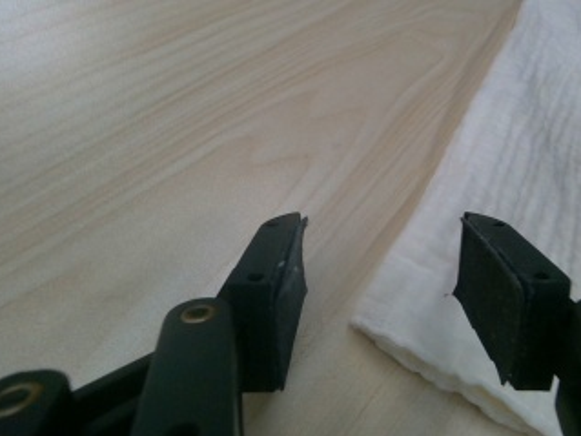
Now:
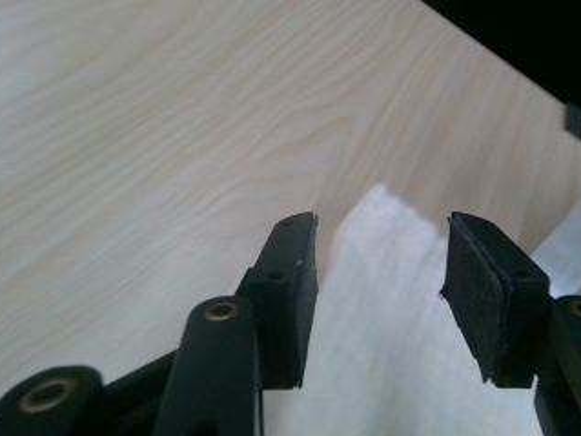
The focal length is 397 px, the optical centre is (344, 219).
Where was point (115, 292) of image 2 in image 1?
[367, 47]
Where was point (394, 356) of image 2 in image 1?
[562, 131]
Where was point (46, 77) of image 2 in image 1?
out of view
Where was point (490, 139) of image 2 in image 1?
out of view
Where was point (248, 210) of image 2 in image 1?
[444, 23]
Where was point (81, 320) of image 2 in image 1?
[350, 55]
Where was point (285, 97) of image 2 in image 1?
out of view
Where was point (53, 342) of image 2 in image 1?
[336, 62]
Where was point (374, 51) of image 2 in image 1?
out of view
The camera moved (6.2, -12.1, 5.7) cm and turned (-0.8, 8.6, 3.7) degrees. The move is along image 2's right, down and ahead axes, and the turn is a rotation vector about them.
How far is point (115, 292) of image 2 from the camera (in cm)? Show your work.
Match in image 1: (367, 47)
Lens distortion: small
With the camera's turn undone = (367, 47) rotated by (0.8, -8.6, -3.7) degrees = (296, 40)
Shift in y = 40 - 292 = -252 px
Pixels from centre = 40 - 219 = -179 px
Depth = (focal length * move down - pixels from centre * move ahead) / shift = (397 * (-12.1) - (-179) * 5.7) / (-252) = (-4803.7 - (-1020.3)) / (-252) = -3783.4 / (-252) = 15.0 cm
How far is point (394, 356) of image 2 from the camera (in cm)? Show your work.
Match in image 1: (562, 131)
Lens distortion: small
With the camera's turn undone = (562, 131) rotated by (0.8, -8.6, -3.7) degrees = (485, 120)
Shift in y = 120 - 356 = -236 px
Pixels from centre = 120 - 219 = -99 px
Depth = (focal length * move down - pixels from centre * move ahead) / shift = (397 * (-12.1) - (-99) * 5.7) / (-236) = (-4803.7 - (-564.3)) / (-236) = -4239.4 / (-236) = 18.0 cm
